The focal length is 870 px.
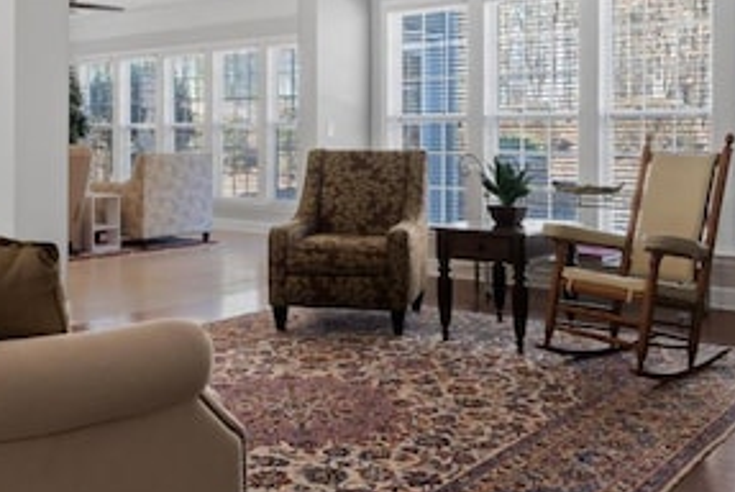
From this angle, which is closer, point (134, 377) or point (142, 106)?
point (134, 377)

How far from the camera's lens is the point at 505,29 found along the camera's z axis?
6.33 meters

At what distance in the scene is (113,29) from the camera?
434 inches

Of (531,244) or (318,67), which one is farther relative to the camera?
(318,67)

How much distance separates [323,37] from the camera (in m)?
6.69

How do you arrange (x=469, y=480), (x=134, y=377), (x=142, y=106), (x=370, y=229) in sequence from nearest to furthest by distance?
1. (x=134, y=377)
2. (x=469, y=480)
3. (x=370, y=229)
4. (x=142, y=106)

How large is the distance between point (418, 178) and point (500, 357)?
51.6 inches

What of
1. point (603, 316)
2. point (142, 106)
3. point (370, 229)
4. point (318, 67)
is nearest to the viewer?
point (603, 316)

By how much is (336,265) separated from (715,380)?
1986 millimetres

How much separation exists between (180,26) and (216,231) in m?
2.54

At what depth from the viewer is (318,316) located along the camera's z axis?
528 cm

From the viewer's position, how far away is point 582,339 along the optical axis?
15.2ft

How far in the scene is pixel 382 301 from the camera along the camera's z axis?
4.73 metres

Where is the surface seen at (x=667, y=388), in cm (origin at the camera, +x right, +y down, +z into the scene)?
(128, 59, 374)

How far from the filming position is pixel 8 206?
4.80 m

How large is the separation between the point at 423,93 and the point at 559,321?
8.48 feet

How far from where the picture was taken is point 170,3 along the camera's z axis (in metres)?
10.3

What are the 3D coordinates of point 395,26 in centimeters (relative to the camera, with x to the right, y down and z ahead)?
(23, -181, 697)

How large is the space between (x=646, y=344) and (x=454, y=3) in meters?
3.57

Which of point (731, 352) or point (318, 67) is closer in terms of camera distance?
point (731, 352)

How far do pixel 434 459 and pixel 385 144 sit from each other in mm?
4372

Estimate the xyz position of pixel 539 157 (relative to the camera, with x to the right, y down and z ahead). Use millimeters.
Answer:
(1260, -653, 6258)

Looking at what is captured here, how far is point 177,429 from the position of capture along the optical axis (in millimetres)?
1853
